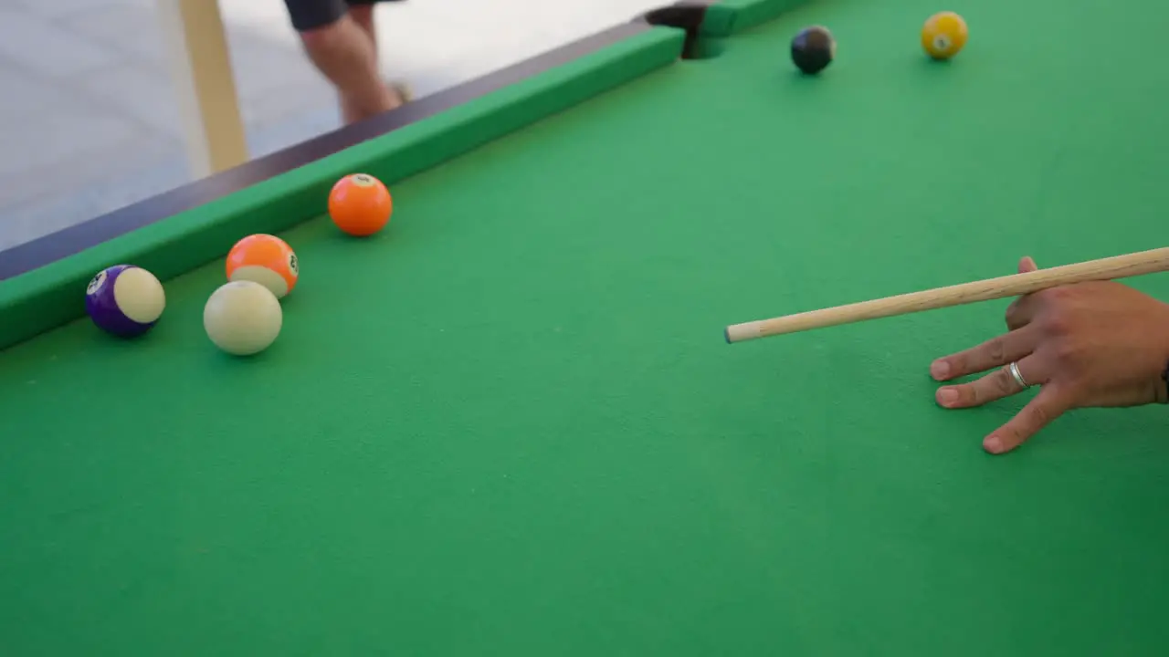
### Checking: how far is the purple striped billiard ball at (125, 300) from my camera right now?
About 0.997 meters.

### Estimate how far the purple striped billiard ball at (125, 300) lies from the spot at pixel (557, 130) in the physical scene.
About 0.475 meters.

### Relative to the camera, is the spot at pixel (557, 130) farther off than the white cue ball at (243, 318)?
Yes.

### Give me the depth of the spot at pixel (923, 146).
About 1.307 meters.

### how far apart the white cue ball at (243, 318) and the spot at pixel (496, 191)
About 0.302 meters.

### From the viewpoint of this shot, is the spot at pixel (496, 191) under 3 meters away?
Yes.

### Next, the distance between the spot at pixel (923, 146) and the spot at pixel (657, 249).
About 0.326 meters.

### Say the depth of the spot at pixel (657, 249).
About 1.138 meters.

